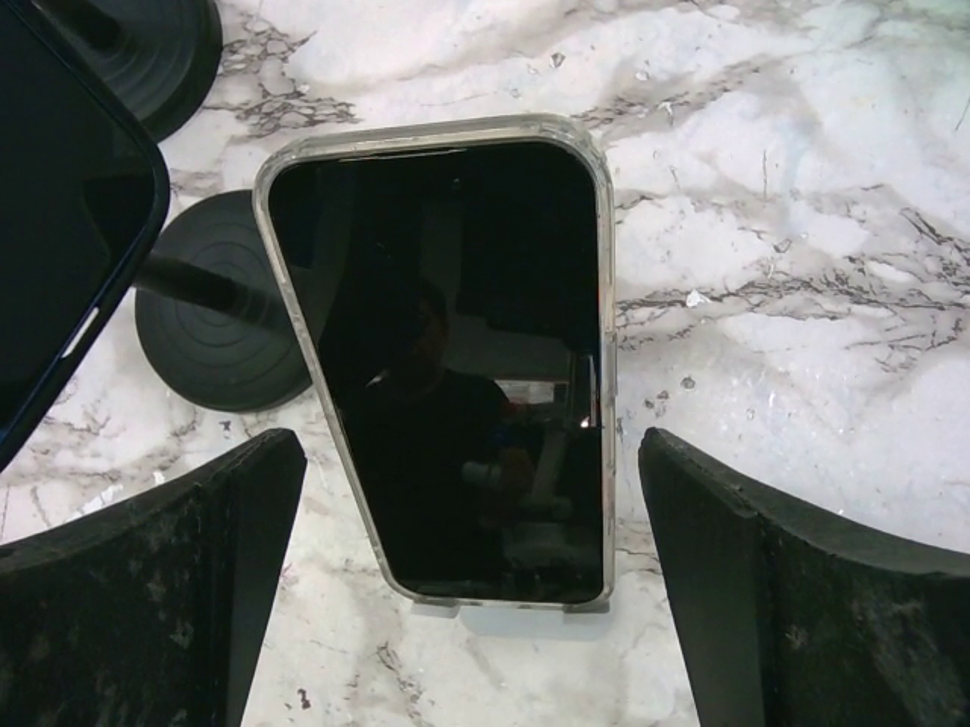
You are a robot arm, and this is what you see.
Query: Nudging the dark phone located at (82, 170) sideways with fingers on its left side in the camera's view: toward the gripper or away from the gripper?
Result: toward the gripper
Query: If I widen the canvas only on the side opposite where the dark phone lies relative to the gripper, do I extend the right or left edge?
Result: right
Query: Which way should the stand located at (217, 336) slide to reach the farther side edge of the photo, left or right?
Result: right
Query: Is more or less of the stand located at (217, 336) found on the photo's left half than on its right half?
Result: more
